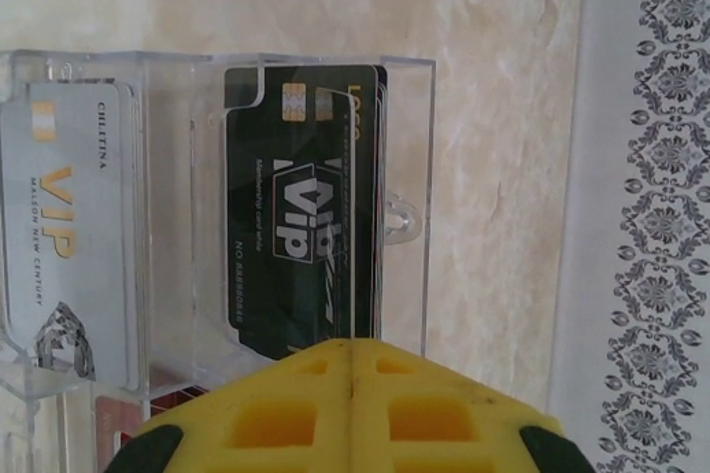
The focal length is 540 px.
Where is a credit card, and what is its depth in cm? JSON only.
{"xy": [65, 140], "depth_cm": 14.9}
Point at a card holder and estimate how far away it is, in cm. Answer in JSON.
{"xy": [125, 167], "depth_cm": 14.3}
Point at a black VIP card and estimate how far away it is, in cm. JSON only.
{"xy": [289, 143], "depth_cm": 15.8}
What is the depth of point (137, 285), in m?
0.146
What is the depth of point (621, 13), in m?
0.467
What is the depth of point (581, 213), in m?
0.483
